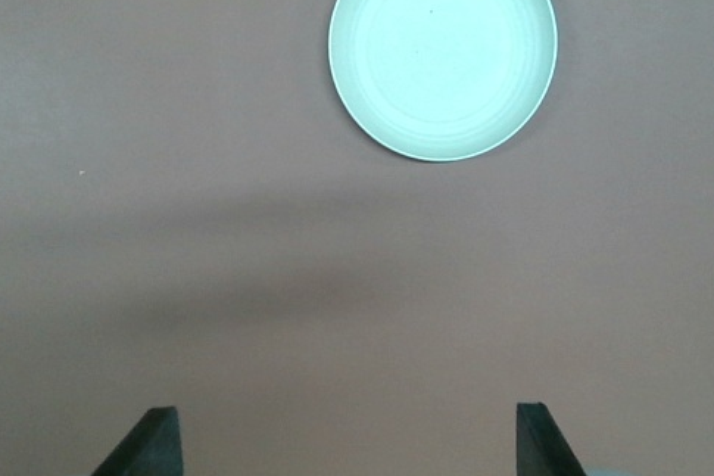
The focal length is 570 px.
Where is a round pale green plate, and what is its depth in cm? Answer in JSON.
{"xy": [443, 42], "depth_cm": 57.3}
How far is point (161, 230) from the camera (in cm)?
60.9
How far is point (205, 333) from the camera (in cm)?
62.8
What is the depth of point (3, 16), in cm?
57.3
